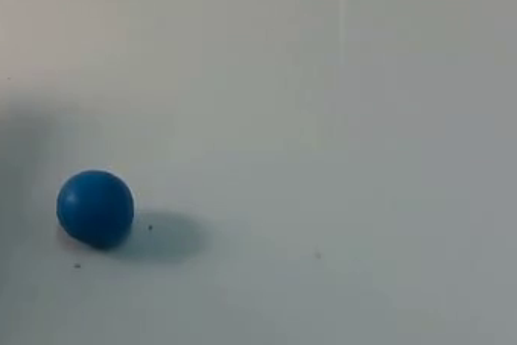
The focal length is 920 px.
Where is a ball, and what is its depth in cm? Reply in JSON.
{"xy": [95, 207], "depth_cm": 50.6}
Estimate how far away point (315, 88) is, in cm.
62.6
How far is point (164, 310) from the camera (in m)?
0.50
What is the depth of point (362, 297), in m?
0.50
